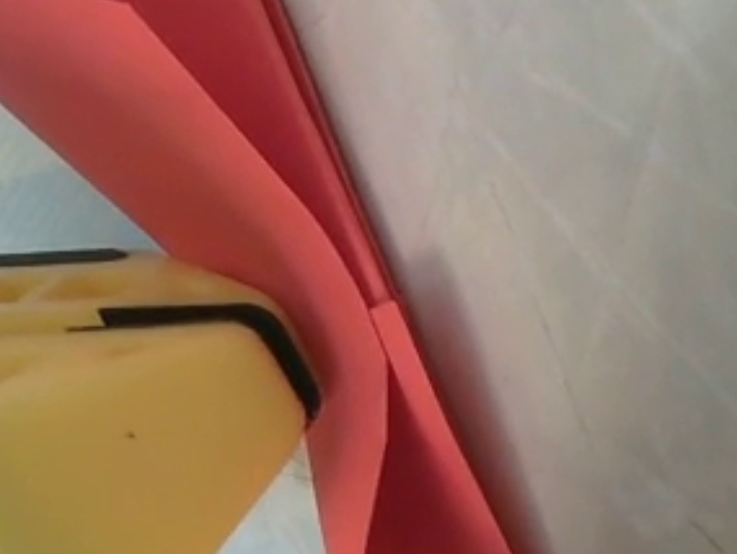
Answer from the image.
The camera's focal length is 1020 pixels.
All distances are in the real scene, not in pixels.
From pixel (187,164) to pixel (337,317) it is 2.4 cm.
Along the camera's viewing axis, pixel (146,275) is 13.3 cm out.
The range from the camera to pixel (159,495) is 10.2 cm.
The distance of pixel (671,262) from pixel (290,469) is about 8.6 cm.
Pixel (187,164) has a depth from the camera of 11.4 cm.
